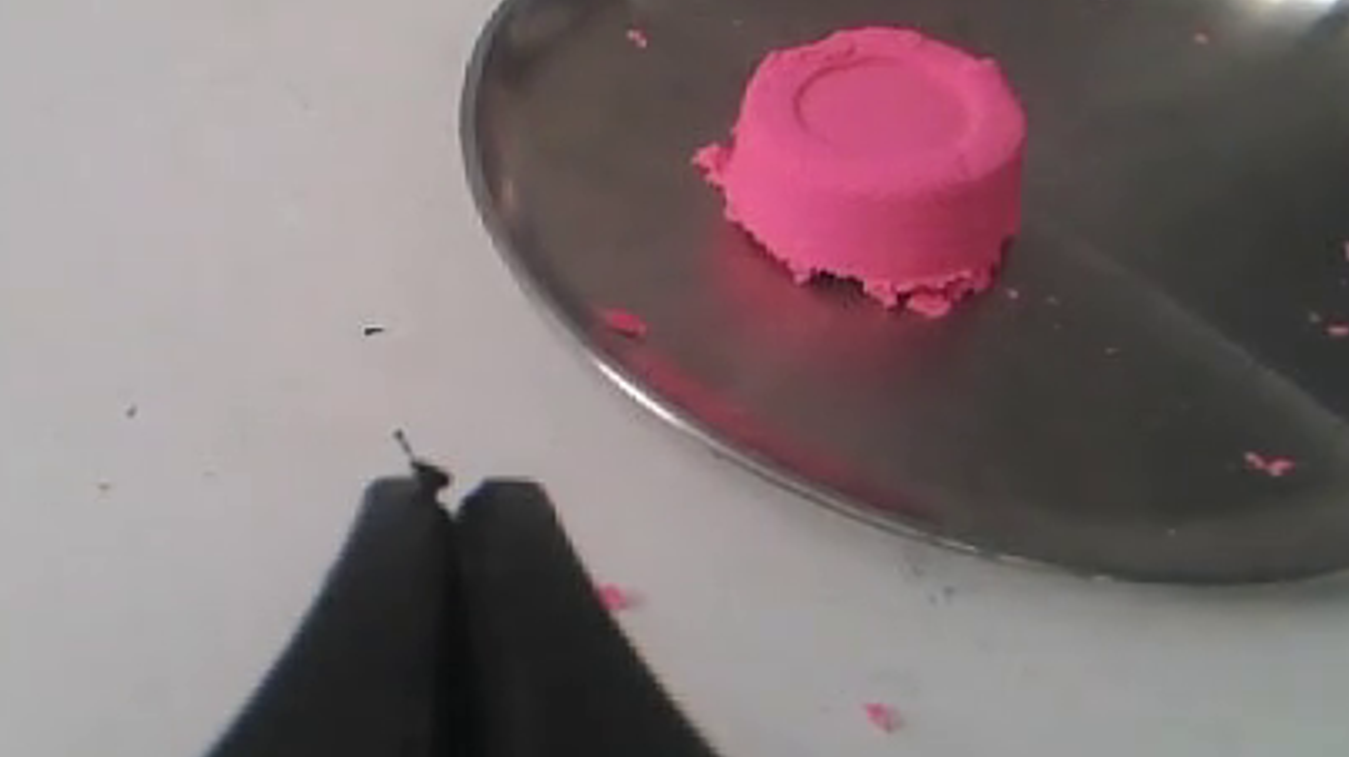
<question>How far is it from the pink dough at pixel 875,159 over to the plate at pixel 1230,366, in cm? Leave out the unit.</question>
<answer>8.5</answer>
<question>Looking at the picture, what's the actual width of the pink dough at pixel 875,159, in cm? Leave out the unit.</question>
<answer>6.4</answer>
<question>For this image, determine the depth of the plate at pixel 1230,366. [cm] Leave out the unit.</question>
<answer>35.3</answer>
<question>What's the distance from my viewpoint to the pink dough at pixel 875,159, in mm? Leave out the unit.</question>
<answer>363</answer>
